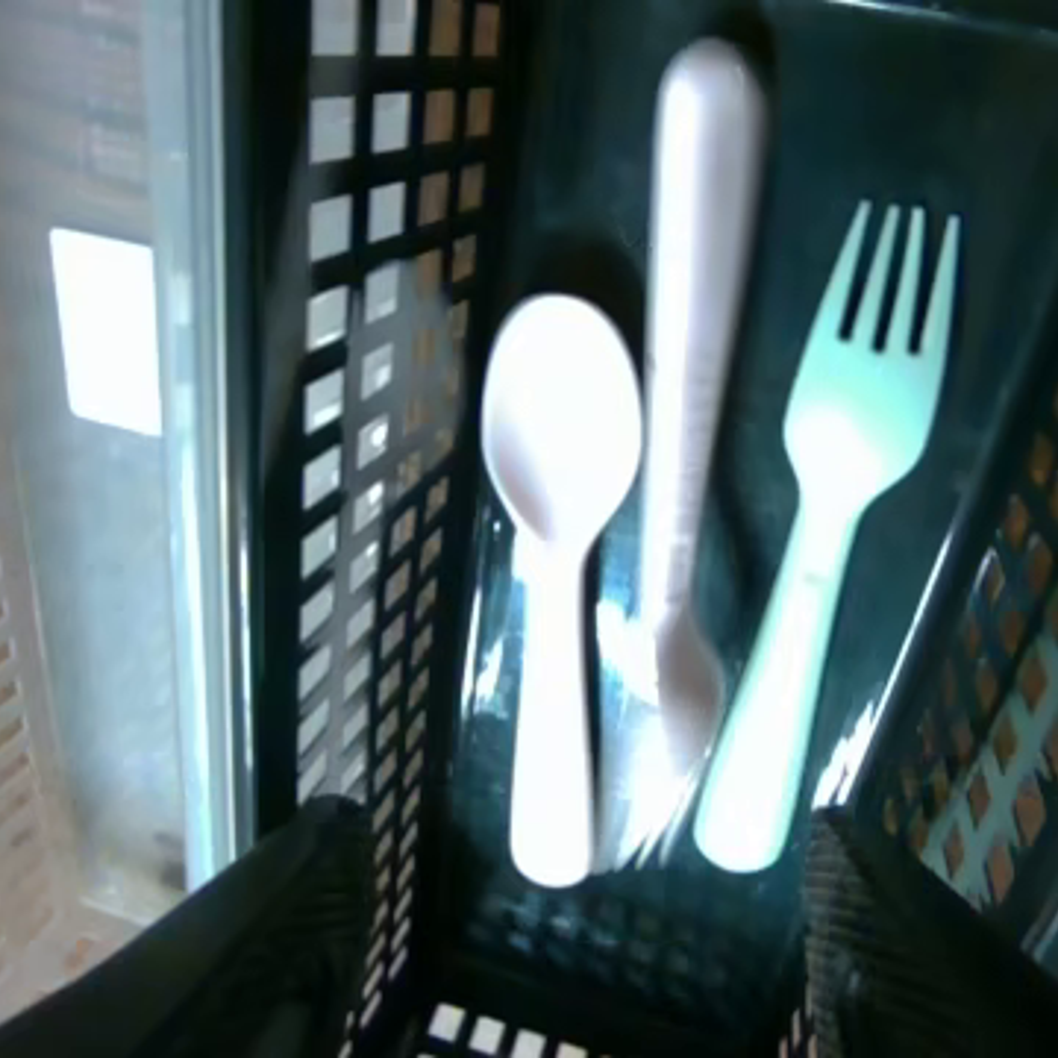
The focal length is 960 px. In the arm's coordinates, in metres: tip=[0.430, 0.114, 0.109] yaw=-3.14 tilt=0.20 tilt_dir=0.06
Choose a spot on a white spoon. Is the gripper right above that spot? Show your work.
White spoon: pixel (565, 430)
Where the gripper would land: (693, 472)
Offset right in the picture ~ -0.027 m
Offset up in the picture ~ 0.006 m
Picture right, in the arm's axes = (cos(yaw), sin(yaw)) = (cos(-3.14), sin(-3.14)) = (-1.000, -0.002)
Picture up, in the arm's axes = (-sin(yaw), cos(yaw)) = (0.002, -1.000)
Move = offset right * picture right + offset up * picture up = -0.027 * (-1.000, -0.002) + 0.006 * (0.002, -1.000) = (0.027, -0.006) m
New position = tip + move = (0.430, 0.114) + (0.027, -0.006) = (0.457, 0.108) m
Length of the move = sqrt(0.027**2 + (-0.006)**2) = 0.028 m
Lined up (within 0.02 m)? 0.028 >= 0.02, so no
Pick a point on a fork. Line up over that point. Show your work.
Fork: pixel (865, 398)
Where the gripper would land: (693, 472)
Offset right in the picture ~ 0.030 m
Offset up in the picture ~ 0.019 m
Picture right, in the arm's axes = (cos(yaw), sin(yaw)) = (cos(-3.14), sin(-3.14)) = (-1.000, -0.002)
Picture up, in the arm's axes = (-sin(yaw), cos(yaw)) = (0.002, -1.000)
Move = offset right * picture right + offset up * picture up = 0.030 * (-1.000, -0.002) + 0.019 * (0.002, -1.000) = (-0.030, -0.019) m
New position = tip + move = (0.430, 0.114) + (-0.030, -0.019) = (0.400, 0.095) m
Length of the move = sqrt((-0.030)**2 + (-0.019)**2) = 0.036 m
Lined up before moving (within 0.02 m)? 0.036 >= 0.02, so no
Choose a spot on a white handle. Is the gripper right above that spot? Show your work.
White handle: pixel (551, 794)
Where the gripper would land: (693, 472)
Offset right in the picture ~ -0.030 m
Offset up in the picture ~ -0.088 m
Picture right, in the arm's axes = (cos(yaw), sin(yaw)) = (cos(-3.14), sin(-3.14)) = (-1.000, -0.002)
Picture up, in the arm's axes = (-sin(yaw), cos(yaw)) = (0.002, -1.000)
Move = offset right * picture right + offset up * picture up = -0.030 * (-1.000, -0.002) + (-0.088) * (0.002, -1.000) = (0.030, 0.088) m
New position = tip + move = (0.430, 0.114) + (0.030, 0.088) = (0.460, 0.202) m
Length of the move = sqrt(0.030**2 + 0.088**2) = 0.093 m
Lined up (within 0.02 m)? 0.093 >= 0.02, so no
